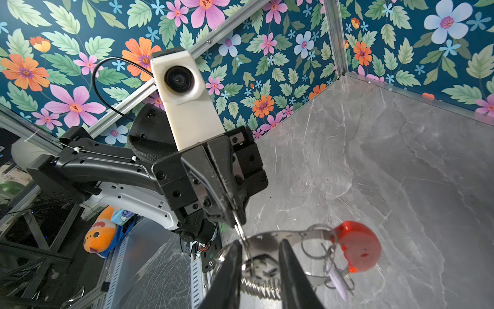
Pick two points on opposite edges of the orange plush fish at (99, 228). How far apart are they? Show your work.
Actual size ≈ 10.5 cm
Edges: (92, 224), (113, 238)
Size in pixels = √((113 − 92)² + (238 − 224)²) = 25 px
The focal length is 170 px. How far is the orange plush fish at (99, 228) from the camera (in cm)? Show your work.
Distance from the camera = focal length × actual size ÷ size in pixels = 170 × 10.5 ÷ 25 = 71.4 cm
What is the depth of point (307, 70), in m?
0.74
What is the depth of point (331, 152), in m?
0.54
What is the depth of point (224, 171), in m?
0.13
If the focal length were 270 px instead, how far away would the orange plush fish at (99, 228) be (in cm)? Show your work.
Distance from the camera = focal length × actual size ÷ size in pixels = 270 × 10.5 ÷ 25 = 113.4 cm
